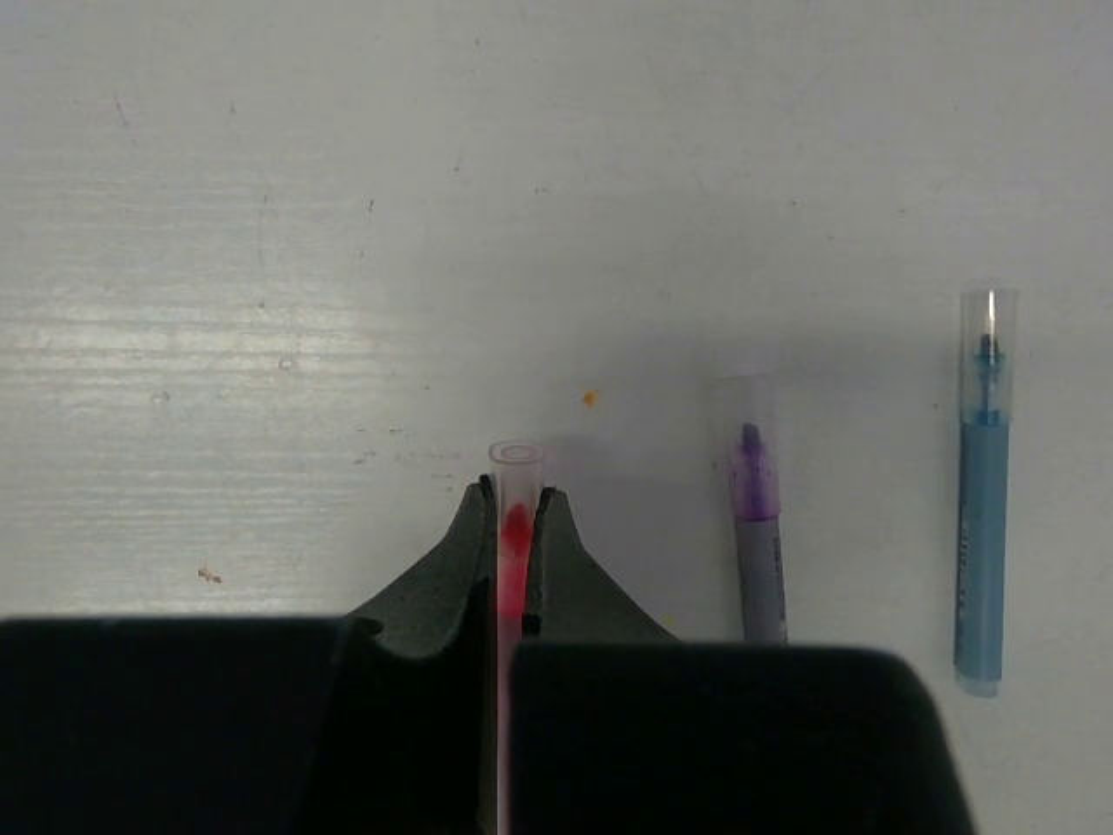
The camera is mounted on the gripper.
[INFO] distance from camera to the grey pen at <748, 404>: 18.9 cm.
[INFO] real length of the blue pen at <986, 366>: 12.3 cm.
[INFO] the blue pen at <986, 366> range from camera: 19.6 cm.
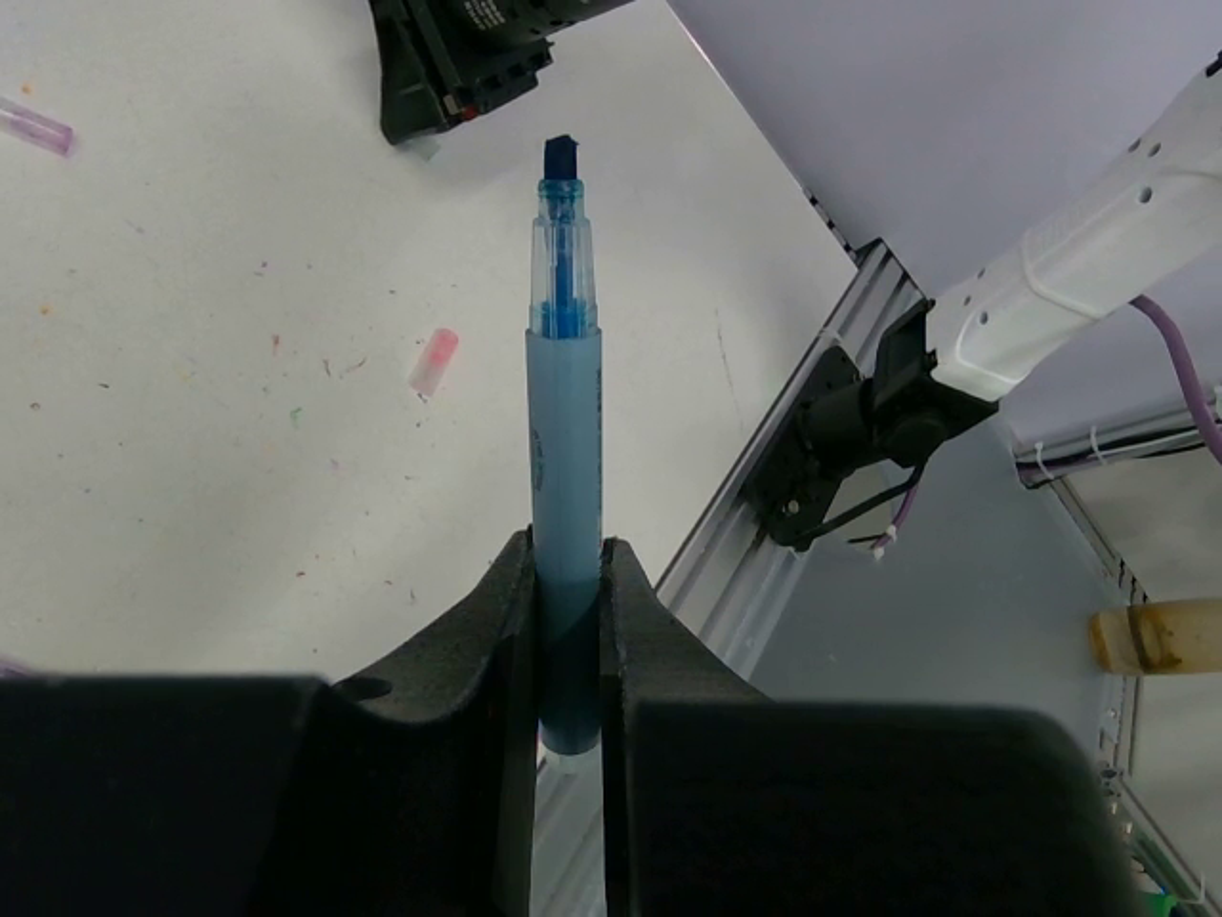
[INFO] distance from camera to the blue pen at <562, 339>: 10.2 cm.
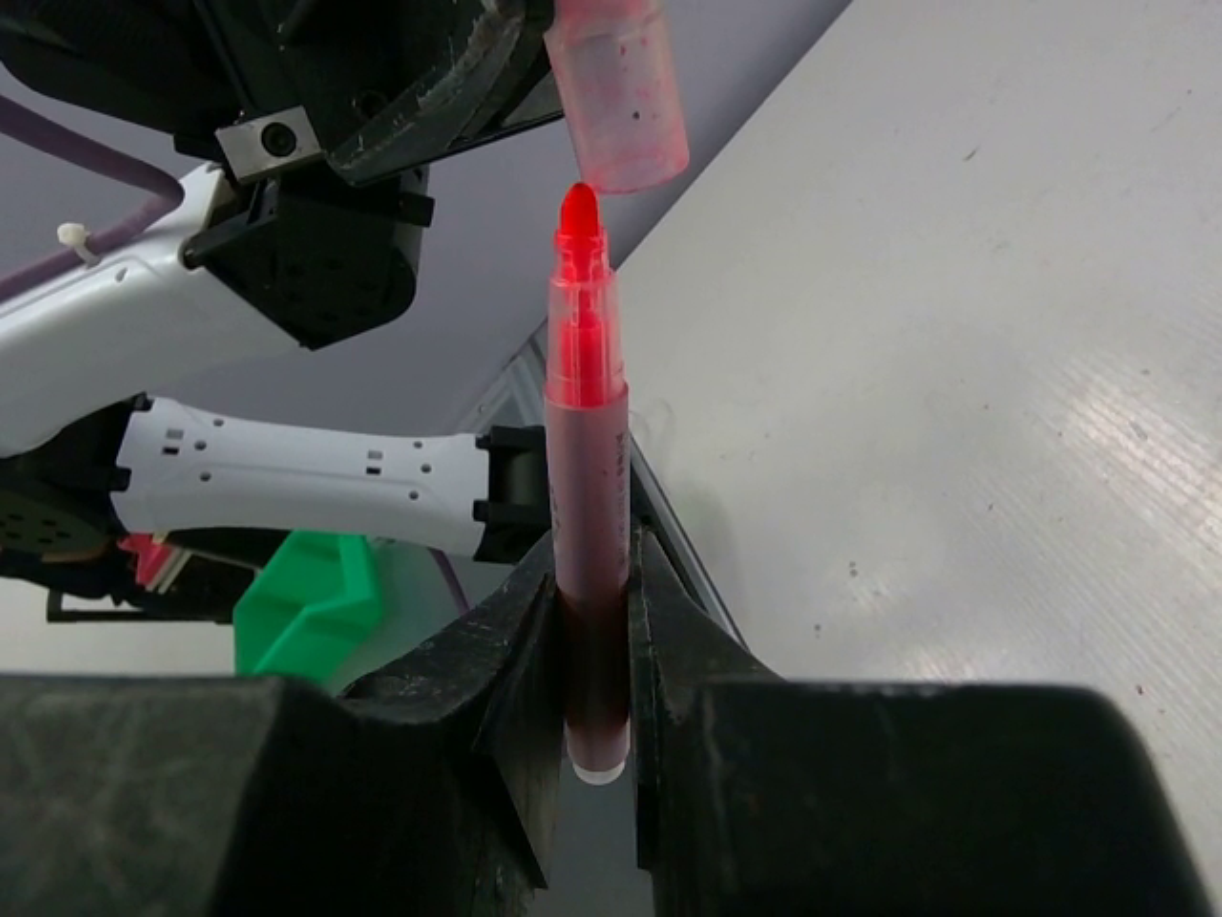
[INFO] distance from camera to the red pen at <587, 386>: 9.2 cm.
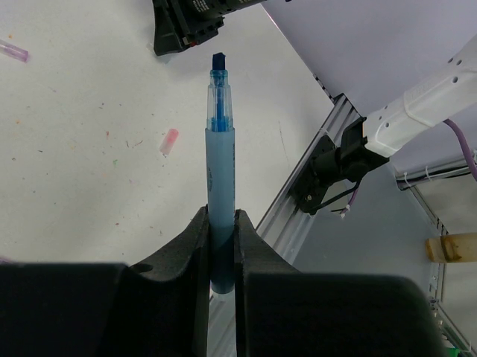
[INFO] distance from camera to the blue pen at <219, 132>: 10.2 cm.
